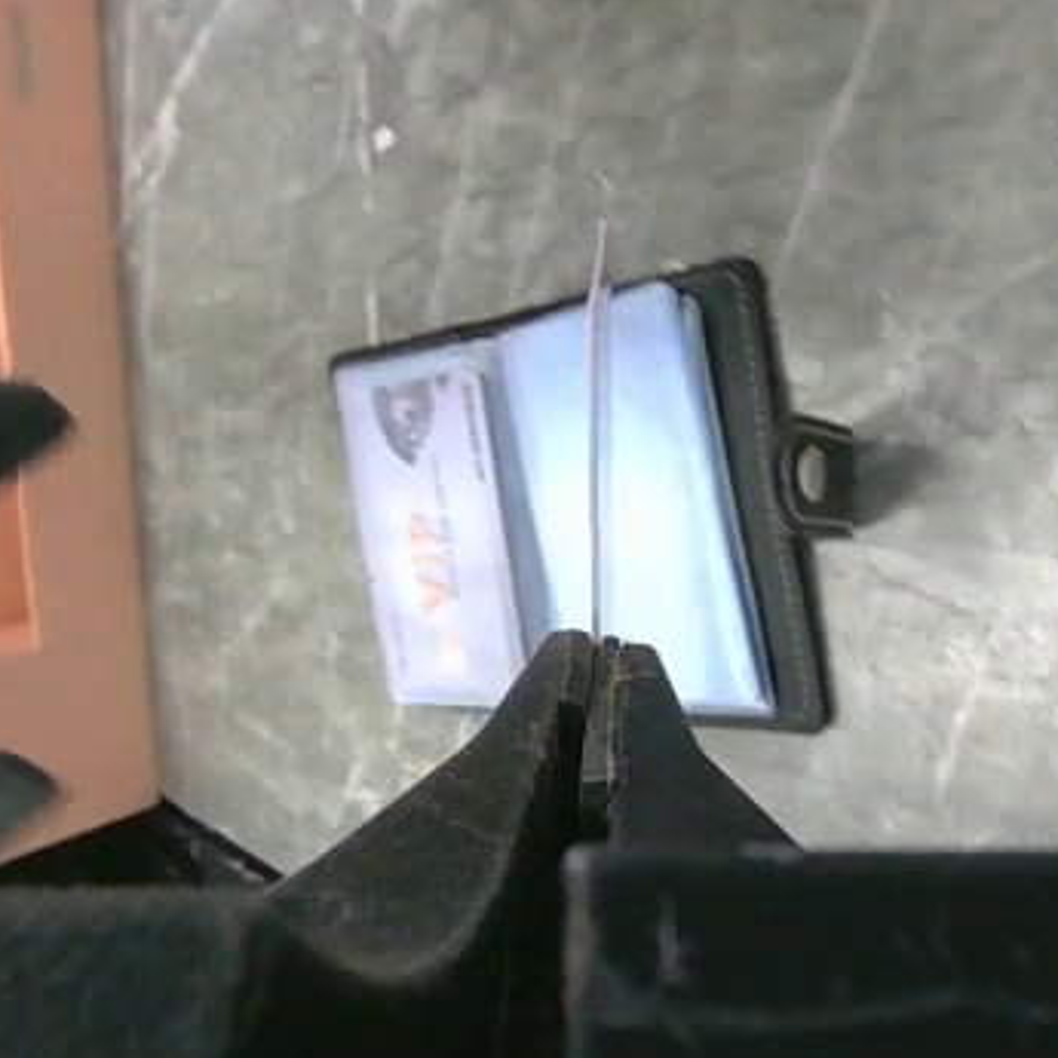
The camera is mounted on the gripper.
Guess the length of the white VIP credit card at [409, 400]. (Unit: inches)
I'd guess 3.7 in.
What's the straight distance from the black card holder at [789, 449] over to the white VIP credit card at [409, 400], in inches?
It comes to 4.7 in.
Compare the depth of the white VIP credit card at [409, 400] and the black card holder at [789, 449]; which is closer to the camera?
Looks like the black card holder.
